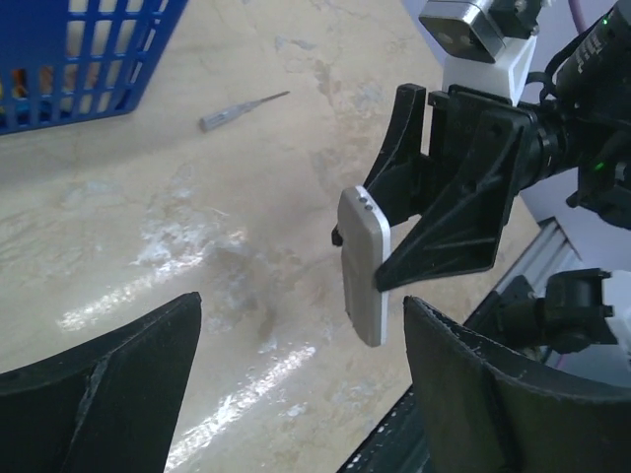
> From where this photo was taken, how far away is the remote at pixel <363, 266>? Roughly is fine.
24 centimetres
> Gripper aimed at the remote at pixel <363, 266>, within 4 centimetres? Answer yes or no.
No
